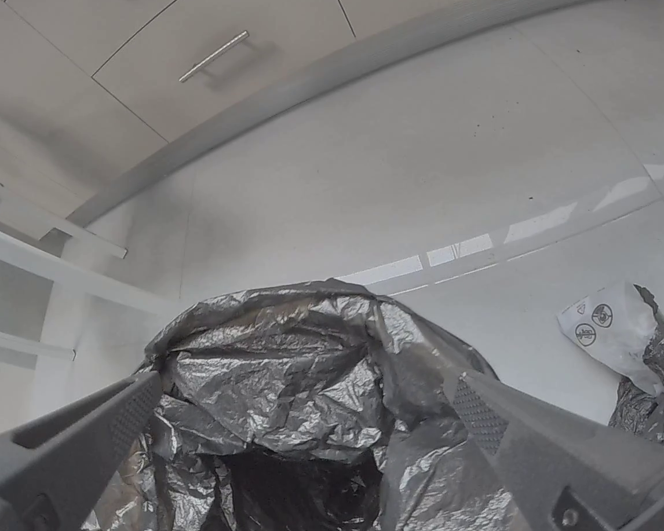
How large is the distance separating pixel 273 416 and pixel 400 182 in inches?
15.28

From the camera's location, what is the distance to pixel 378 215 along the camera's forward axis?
17.46 inches

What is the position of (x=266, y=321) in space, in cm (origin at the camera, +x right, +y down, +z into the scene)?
(-3.2, 2.8, 14.6)

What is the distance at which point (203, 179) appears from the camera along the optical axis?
658 millimetres

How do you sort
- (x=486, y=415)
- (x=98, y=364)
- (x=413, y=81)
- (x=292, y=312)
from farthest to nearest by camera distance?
(x=98, y=364)
(x=413, y=81)
(x=292, y=312)
(x=486, y=415)

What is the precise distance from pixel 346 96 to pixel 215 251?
0.41m

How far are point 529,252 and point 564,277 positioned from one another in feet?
0.17

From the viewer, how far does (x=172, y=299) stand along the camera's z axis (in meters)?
0.56

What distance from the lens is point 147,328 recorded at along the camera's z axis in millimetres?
558

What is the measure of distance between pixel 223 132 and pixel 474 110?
55.1cm

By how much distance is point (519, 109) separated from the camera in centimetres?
40.2

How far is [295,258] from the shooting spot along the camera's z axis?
47.5 cm

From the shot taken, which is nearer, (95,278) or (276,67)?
(95,278)

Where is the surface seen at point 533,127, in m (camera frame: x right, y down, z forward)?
(0.314, -0.198, 0.384)

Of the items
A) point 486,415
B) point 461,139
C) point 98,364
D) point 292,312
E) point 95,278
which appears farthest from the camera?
point 98,364

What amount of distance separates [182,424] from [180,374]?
0.03 meters

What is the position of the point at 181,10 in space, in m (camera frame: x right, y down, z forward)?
(-0.229, -0.396, 0.328)

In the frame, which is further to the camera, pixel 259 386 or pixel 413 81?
pixel 413 81

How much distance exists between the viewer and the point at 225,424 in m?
0.15

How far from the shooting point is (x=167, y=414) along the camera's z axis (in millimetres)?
157

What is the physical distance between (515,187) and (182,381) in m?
0.44

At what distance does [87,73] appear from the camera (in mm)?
372
